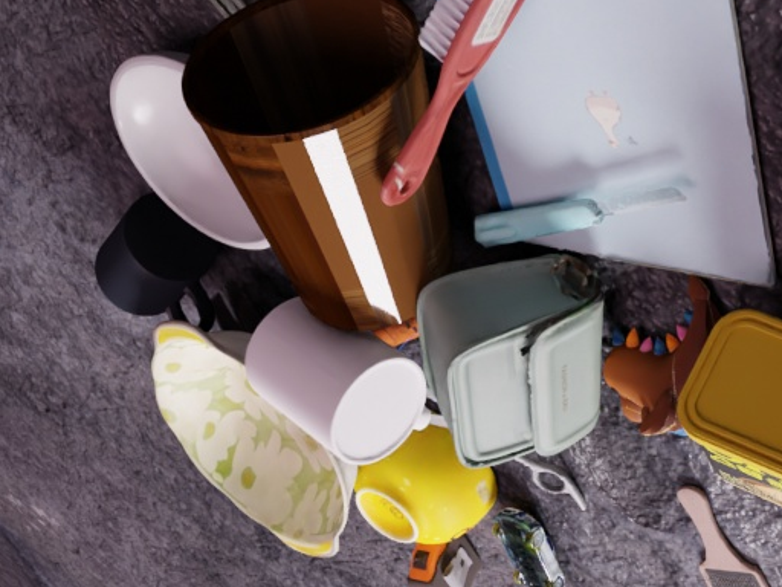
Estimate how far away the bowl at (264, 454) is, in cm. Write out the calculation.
Edges: (154, 332), (344, 529)
Real size ≈ 20.4 cm
Apparent size = √((344 − 154)² + (529 − 332)²) = 274 px
Focal length ≈ 1400 px
Distance = focal length × real size ÷ apparent size = 1400 × 20.4 ÷ 274 = 104.2 cm
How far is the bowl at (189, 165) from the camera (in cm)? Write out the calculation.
Edges: (139, 55), (229, 247)
Real size ≈ 14.0 cm
Apparent size = √((229 − 139)² + (247 − 55)²) = 212 px
Distance = focal length × real size ÷ apparent size = 1400 × 14.0 ÷ 212 = 92.5 cm
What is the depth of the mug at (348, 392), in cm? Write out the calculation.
Edges: (257, 326), (419, 428)
Real size ≈ 12.2 cm
Apparent size = √((419 − 257)² + (428 − 326)²) = 191 px
Distance = focal length × real size ÷ apparent size = 1400 × 12.2 ÷ 191 = 89.4 cm
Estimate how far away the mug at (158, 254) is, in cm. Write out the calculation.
Edges: (107, 235), (215, 319)
Real size ≈ 10.2 cm
Apparent size = √((215 − 107)² + (319 − 235)²) = 137 px
Distance = focal length × real size ÷ apparent size = 1400 × 10.2 ÷ 137 = 104.2 cm
